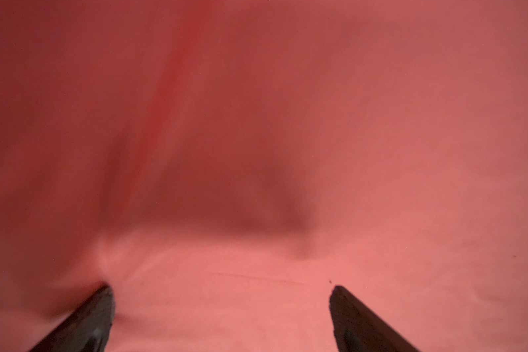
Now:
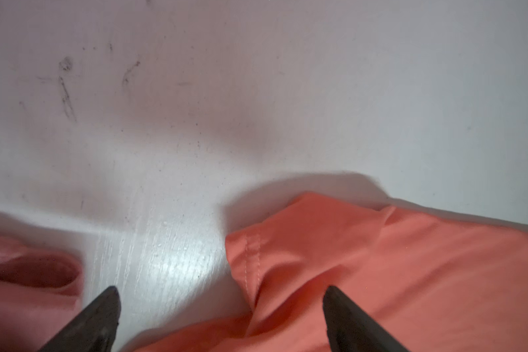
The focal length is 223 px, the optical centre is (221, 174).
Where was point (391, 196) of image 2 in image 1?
out of view
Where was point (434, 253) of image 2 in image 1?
out of view
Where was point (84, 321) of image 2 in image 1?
on the gripper
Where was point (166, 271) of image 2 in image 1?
out of view
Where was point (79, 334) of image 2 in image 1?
on the gripper
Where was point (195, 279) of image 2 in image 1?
out of view
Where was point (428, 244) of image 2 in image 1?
out of view
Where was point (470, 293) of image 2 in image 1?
out of view
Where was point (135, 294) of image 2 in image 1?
out of view
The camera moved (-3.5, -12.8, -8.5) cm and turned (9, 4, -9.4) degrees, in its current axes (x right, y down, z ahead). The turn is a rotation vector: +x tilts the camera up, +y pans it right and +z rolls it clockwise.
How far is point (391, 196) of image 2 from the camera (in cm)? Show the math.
In image 1: out of view, so can't triangulate
Estimated depth ≈ 14.3 cm
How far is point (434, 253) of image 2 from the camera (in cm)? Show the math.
In image 1: out of view, so can't triangulate
Estimated depth ≈ 16.1 cm
